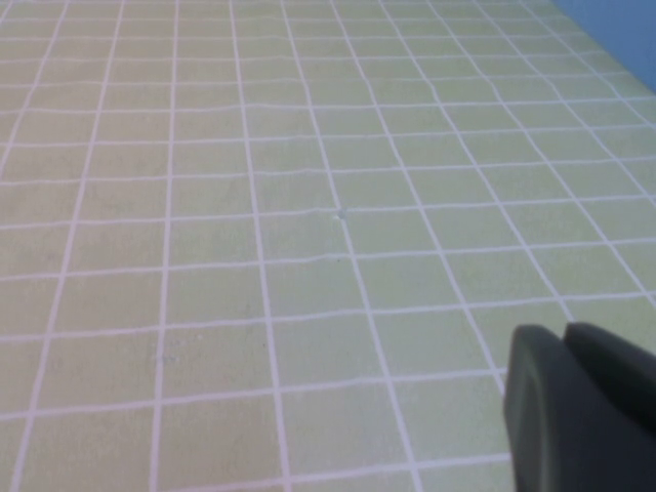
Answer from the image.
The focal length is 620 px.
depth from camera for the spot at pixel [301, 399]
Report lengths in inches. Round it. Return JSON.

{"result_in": 11}

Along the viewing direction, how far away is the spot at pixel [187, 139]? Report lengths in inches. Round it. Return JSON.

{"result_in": 16}

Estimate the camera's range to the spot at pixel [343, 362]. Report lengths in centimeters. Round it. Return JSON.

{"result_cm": 29}

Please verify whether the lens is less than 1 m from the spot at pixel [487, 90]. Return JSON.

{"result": true}

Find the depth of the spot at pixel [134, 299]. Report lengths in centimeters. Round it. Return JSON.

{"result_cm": 31}

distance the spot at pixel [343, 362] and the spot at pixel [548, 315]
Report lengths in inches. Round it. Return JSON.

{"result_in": 5}

